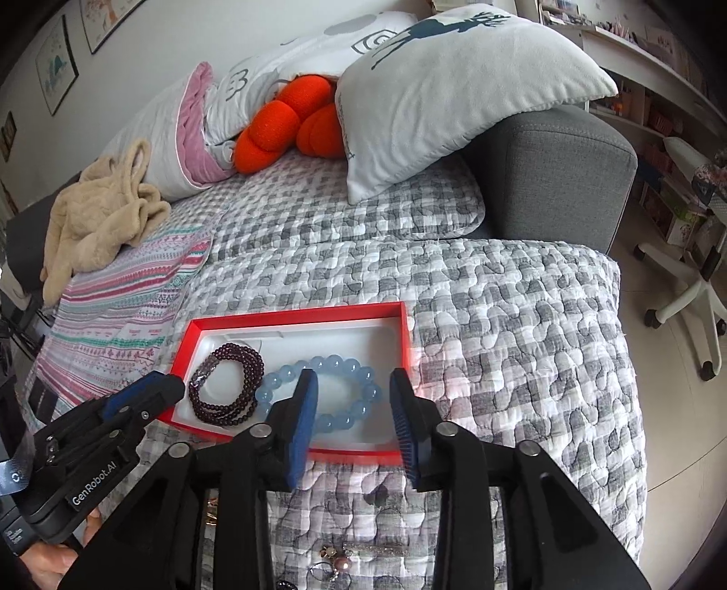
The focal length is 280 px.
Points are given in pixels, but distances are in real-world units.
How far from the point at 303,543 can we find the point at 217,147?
2.924 feet

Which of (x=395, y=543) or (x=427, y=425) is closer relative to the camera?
(x=427, y=425)

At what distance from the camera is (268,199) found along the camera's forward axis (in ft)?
1.583

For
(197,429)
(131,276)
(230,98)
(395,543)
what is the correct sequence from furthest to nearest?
(230,98) → (131,276) → (197,429) → (395,543)

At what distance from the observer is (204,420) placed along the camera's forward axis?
16.9 cm

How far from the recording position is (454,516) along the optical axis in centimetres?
4.3

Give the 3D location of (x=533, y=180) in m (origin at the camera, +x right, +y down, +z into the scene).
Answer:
(0.191, -0.135, 0.232)

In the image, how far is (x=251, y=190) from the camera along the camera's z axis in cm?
55.2

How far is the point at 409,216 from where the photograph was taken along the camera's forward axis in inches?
13.65

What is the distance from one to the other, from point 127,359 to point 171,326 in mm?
158

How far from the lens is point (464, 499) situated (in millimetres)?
48

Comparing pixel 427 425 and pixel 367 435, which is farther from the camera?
pixel 367 435

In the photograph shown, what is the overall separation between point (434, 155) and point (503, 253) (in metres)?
0.154

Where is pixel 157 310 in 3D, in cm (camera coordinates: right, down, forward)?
(-35.4, 0.7, 41.0)

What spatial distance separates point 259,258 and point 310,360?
0.218 metres

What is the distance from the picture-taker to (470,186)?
360 mm

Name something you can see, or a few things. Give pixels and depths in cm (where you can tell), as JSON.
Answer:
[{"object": "white swivel chair", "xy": [700, 289]}, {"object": "beige garment", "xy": [100, 209]}, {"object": "grey armrest", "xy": [559, 182], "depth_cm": 22.1}]

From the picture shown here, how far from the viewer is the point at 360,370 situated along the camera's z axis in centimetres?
16.5
